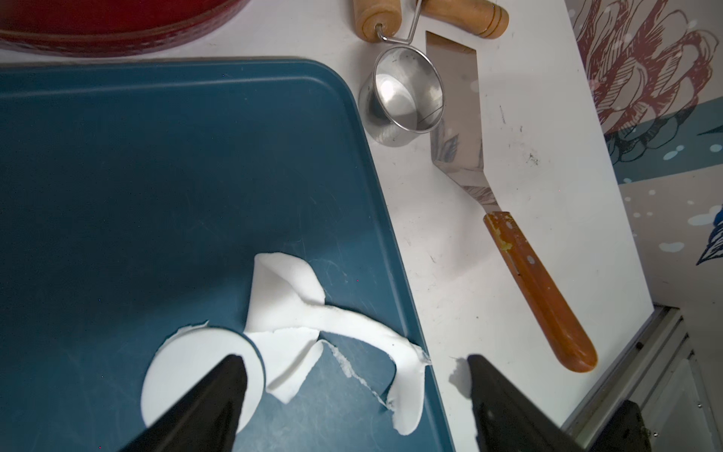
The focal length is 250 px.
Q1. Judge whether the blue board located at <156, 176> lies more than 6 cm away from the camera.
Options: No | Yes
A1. Yes

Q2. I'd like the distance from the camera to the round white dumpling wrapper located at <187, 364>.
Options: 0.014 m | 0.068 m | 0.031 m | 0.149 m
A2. 0.149 m

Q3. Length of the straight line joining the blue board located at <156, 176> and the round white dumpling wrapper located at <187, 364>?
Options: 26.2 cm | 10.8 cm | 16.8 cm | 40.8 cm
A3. 10.8 cm

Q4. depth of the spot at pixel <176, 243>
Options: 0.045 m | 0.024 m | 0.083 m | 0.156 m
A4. 0.156 m

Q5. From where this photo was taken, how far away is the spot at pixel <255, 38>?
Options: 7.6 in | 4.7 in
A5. 7.6 in

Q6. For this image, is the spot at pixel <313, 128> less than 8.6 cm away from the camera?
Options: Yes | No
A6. No

